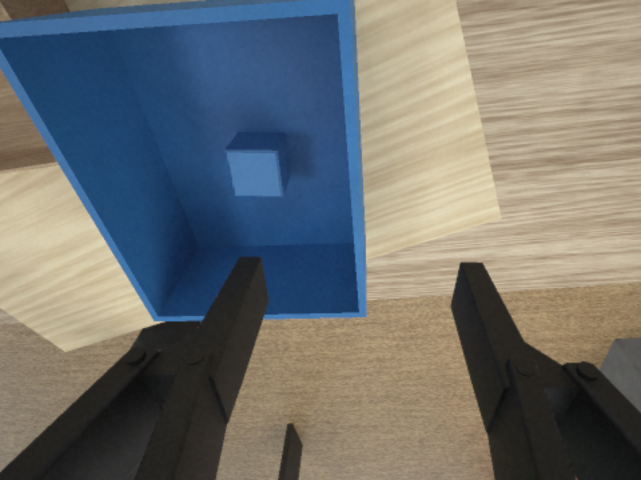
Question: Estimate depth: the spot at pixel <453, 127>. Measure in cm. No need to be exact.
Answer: That's 24 centimetres.

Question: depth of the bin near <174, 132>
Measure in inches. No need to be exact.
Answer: Depth: 10 inches.

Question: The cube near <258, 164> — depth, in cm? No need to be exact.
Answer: Depth: 23 centimetres.

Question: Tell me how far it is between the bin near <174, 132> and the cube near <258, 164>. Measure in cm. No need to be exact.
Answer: approx 7 centimetres

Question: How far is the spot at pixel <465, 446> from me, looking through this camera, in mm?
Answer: 1882 millimetres from the camera.

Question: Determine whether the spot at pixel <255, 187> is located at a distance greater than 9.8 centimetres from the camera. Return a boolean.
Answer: True

